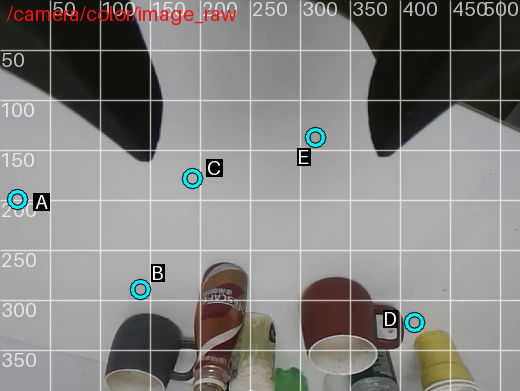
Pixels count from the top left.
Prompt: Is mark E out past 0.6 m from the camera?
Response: nope

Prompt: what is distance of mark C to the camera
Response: 0.408 m

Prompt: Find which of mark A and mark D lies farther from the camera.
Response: mark D

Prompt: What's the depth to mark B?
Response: 0.513 m

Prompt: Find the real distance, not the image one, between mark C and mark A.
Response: 0.194 m

